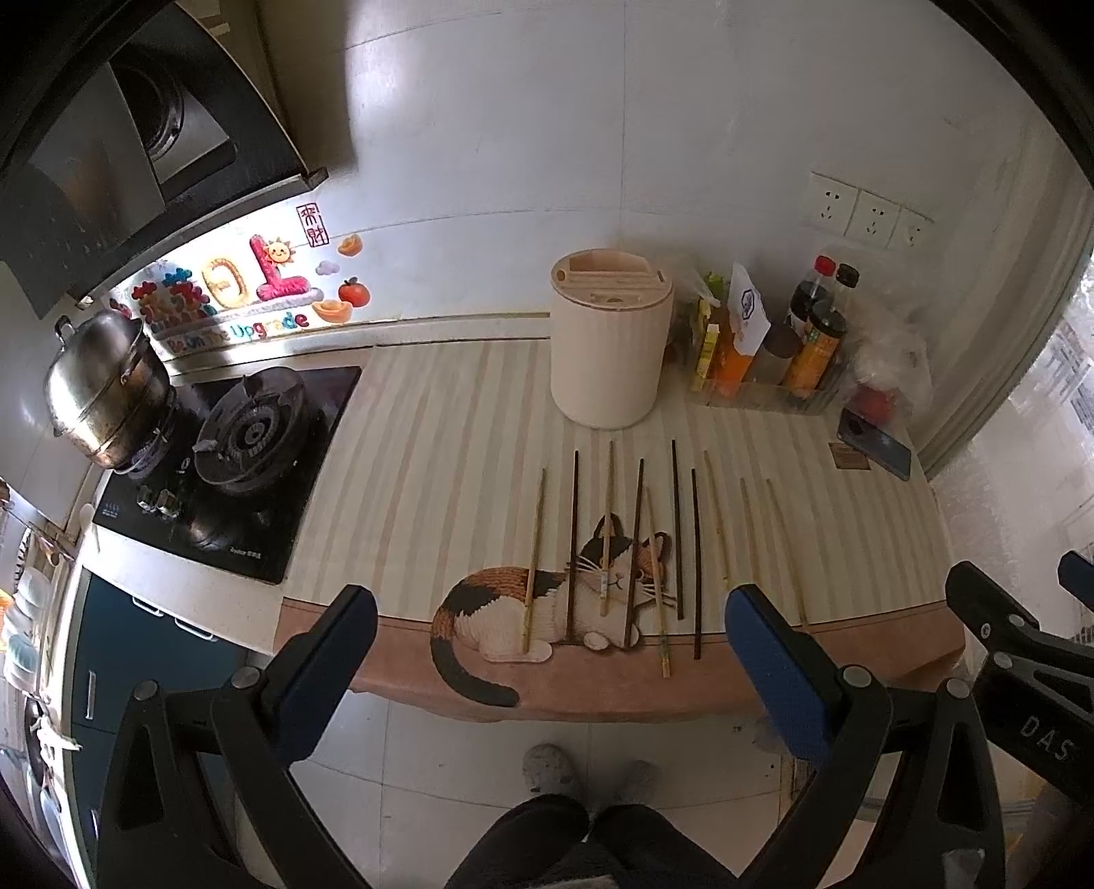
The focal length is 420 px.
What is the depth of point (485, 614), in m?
0.463
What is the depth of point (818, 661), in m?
0.074
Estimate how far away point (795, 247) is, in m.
0.510
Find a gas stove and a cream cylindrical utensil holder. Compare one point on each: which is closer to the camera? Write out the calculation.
Gas stove: at (246, 438), depth ≈ 60.1 cm
Cream cylindrical utensil holder: at (609, 339), depth ≈ 46.1 cm
Compare the depths: 46.1 < 60.1
Closer to the camera: cream cylindrical utensil holder
